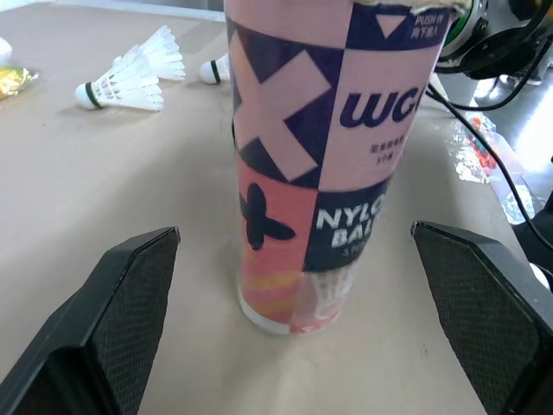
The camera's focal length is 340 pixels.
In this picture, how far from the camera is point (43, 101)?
~346 millimetres

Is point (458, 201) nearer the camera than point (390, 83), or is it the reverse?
point (390, 83)

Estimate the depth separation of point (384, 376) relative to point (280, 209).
~41 millimetres

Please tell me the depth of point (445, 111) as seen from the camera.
~392 millimetres

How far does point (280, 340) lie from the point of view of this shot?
~163 millimetres

